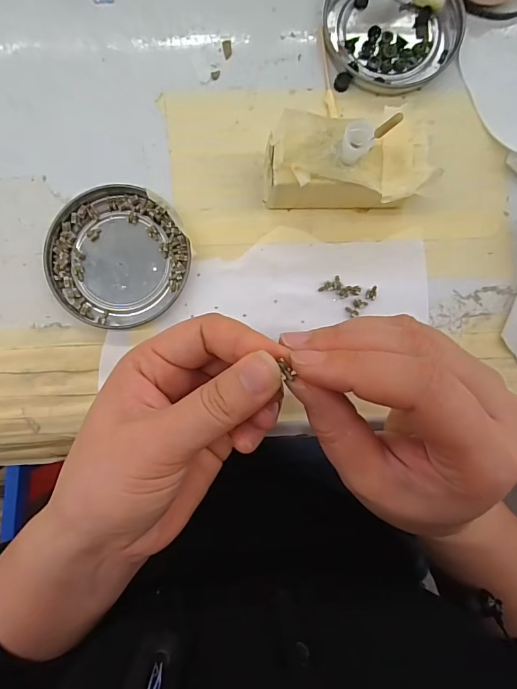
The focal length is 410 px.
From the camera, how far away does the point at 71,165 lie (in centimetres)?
23.8

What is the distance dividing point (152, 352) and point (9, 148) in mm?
167

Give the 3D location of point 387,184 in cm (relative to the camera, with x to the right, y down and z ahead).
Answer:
(6.4, -8.0, 21.0)

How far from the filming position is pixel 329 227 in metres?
0.24

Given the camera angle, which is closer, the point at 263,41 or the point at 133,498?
the point at 133,498

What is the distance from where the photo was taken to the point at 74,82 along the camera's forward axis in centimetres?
24.0

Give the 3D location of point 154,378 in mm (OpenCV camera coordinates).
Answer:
(-45, 15, 175)

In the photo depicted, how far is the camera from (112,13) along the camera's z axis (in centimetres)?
24.3

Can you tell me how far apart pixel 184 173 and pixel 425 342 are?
0.17 meters

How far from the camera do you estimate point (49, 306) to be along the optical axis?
0.23m

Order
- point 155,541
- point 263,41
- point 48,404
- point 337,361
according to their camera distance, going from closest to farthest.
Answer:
point 337,361 → point 155,541 → point 48,404 → point 263,41

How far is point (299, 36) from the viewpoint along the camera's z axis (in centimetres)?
24.7

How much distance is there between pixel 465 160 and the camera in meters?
0.25

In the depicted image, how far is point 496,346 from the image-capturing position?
24.3cm

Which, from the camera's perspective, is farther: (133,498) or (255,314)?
(255,314)

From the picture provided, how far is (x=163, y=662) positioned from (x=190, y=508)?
0.194 feet

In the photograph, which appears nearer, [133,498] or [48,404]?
[133,498]

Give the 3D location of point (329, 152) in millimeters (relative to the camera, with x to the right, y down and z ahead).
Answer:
(35, -96, 209)

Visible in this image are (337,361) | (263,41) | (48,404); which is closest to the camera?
(337,361)

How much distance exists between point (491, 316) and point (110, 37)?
0.913ft

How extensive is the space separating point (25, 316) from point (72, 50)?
0.16 metres

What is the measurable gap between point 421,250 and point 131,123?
186 millimetres

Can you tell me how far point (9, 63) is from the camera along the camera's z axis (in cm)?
23.8
